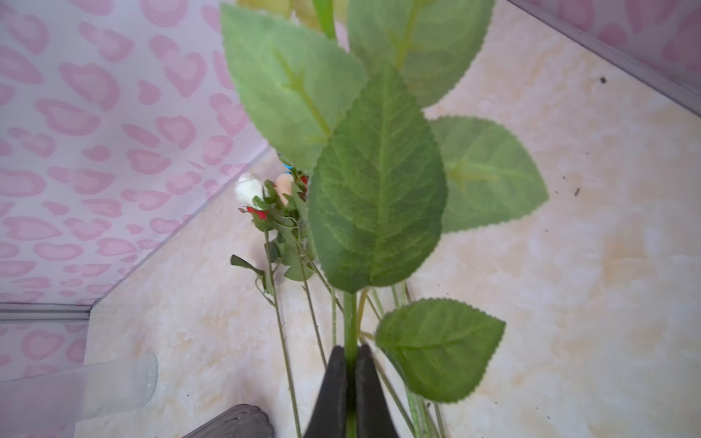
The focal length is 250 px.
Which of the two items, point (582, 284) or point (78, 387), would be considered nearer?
point (582, 284)

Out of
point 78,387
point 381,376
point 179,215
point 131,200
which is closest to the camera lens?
point 381,376

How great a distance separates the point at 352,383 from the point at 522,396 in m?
0.232

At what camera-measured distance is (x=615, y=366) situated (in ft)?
0.654

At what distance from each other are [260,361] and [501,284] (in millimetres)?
336

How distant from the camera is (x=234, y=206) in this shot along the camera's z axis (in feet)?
1.625

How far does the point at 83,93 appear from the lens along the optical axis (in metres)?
0.352

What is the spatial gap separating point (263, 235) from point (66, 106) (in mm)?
326

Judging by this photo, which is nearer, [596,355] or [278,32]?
[278,32]

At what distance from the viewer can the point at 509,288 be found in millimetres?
247

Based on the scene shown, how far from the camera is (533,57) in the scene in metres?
0.300

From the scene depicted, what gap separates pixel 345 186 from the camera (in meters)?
0.065

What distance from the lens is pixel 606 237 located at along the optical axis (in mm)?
224

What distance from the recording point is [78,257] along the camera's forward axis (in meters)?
0.564

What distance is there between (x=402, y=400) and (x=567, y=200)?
0.257m

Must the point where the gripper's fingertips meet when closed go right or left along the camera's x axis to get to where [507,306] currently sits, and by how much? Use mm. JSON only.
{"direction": "right", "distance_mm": 159}

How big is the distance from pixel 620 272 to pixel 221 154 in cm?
60.1

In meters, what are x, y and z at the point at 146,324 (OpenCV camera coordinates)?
(-0.433, 0.209, 0.525)

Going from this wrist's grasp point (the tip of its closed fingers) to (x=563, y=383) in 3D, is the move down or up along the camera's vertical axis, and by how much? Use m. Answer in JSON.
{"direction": "down", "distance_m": 0.081}

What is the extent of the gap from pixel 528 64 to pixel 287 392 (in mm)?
499

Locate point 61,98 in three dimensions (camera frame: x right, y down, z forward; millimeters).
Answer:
(-408, -163, 348)

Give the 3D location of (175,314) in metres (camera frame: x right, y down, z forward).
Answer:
(-0.344, 0.176, 0.488)

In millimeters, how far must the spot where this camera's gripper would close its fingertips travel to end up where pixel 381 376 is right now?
218

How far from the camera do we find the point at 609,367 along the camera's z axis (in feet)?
0.658

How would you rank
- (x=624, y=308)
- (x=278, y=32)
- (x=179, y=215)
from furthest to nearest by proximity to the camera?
(x=179, y=215) → (x=624, y=308) → (x=278, y=32)

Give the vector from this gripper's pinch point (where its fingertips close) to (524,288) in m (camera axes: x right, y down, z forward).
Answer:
(0.174, 0.013, 0.146)

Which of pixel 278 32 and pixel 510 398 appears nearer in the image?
pixel 278 32
